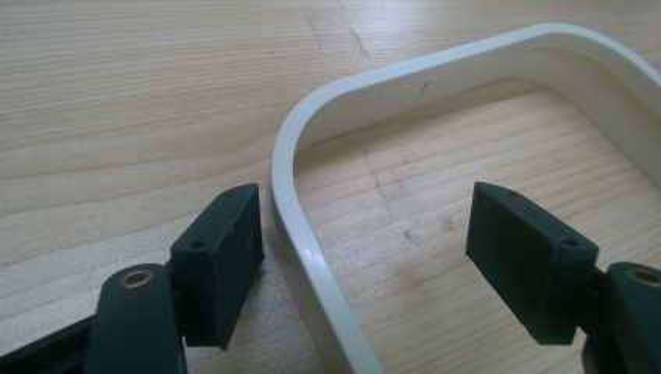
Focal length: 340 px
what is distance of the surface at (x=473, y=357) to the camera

0.111 metres

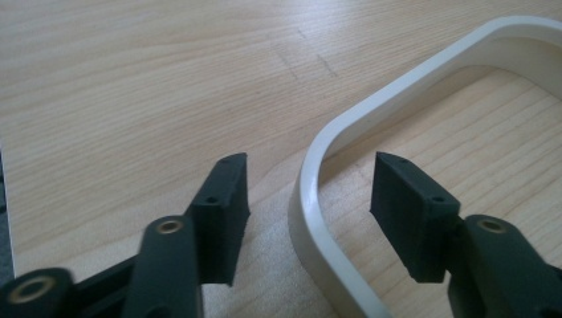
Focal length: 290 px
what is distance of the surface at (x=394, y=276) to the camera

0.116 metres

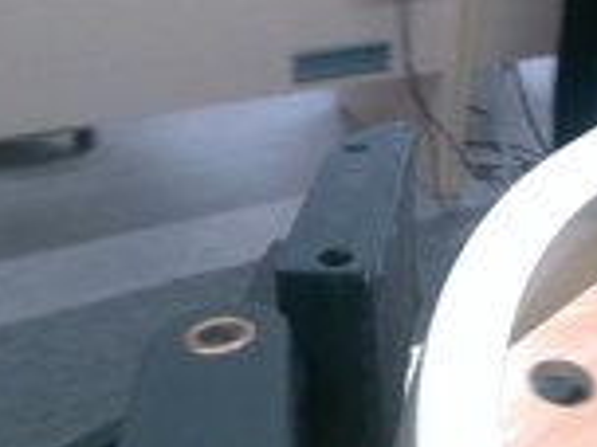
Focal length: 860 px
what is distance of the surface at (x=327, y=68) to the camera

1.640 metres

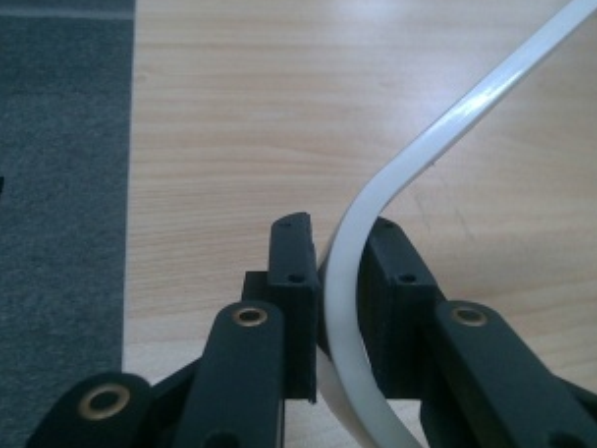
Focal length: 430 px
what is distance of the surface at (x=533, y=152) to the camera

0.270 metres

